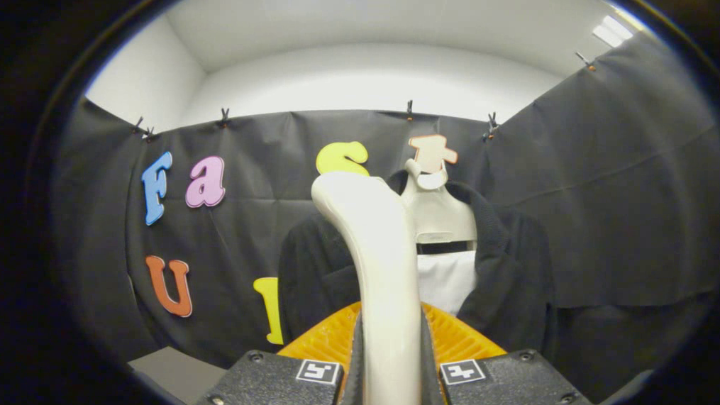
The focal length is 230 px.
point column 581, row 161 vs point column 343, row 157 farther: point column 343, row 157
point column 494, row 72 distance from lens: 42.5 inches
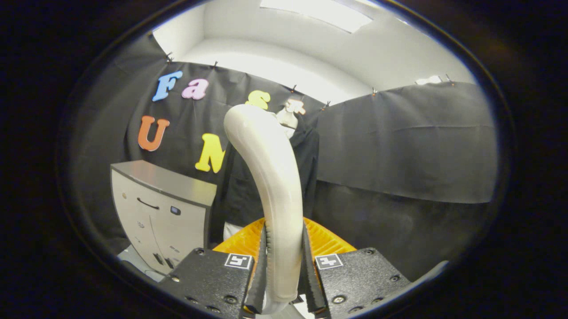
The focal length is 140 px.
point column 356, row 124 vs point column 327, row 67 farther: point column 327, row 67
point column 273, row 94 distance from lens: 28.2 inches
